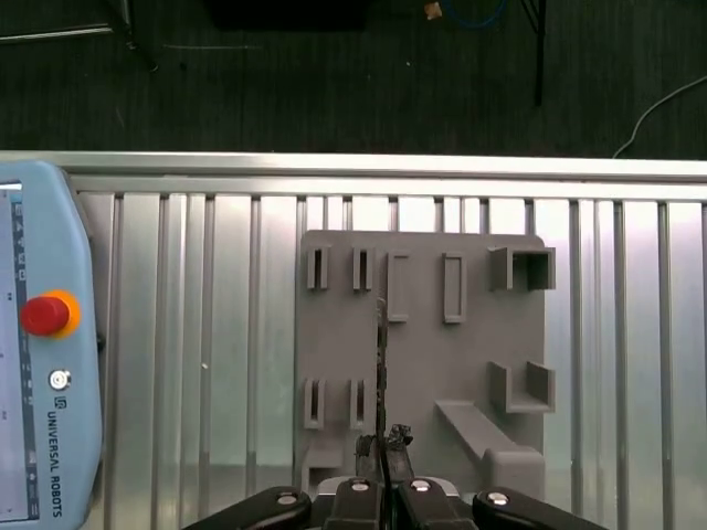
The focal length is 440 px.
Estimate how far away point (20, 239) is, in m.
0.336
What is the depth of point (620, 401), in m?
0.374
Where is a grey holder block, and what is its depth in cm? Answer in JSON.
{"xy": [526, 269], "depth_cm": 37.0}
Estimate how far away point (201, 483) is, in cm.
36.6
